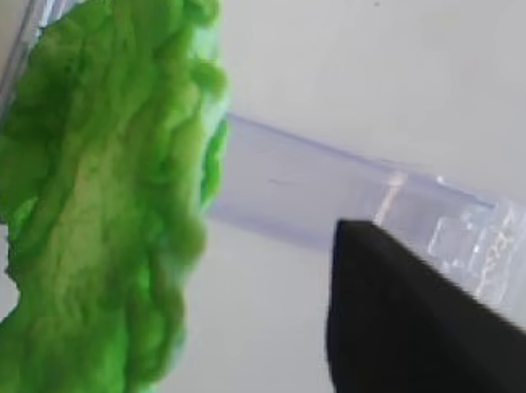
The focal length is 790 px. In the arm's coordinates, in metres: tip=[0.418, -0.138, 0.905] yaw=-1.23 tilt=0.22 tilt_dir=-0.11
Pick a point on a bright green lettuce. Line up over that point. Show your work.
Bright green lettuce: pixel (89, 172)
Where the gripper would land: (150, 272)
Offset right in the image: about -0.007 m
Offset up in the image: about 0.000 m
Image right, in the arm's axes = (cos(yaw), sin(yaw)) = (cos(-1.23), sin(-1.23)) = (0.334, -0.942)
Image up, in the arm's axes = (-sin(yaw), cos(yaw)) = (0.942, 0.334)
Move = offset right * image right + offset up * image up = -0.007 * (0.334, -0.942) + 0.000 * (0.942, 0.334) = (-0.002, 0.007) m
Goal = tip + move = (0.418, -0.138) + (-0.002, 0.007) = (0.416, -0.131) m
Length of the move = sqrt((-0.002)^2 + 0.007^2) = 0.007 m
Lined up before moving (within 0.02 m)? 0.007 < 0.02, so yes
